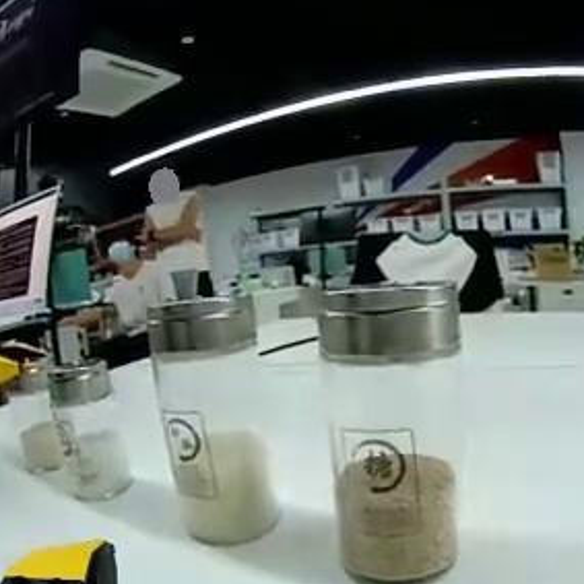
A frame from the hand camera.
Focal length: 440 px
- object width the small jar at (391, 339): 5.0 cm
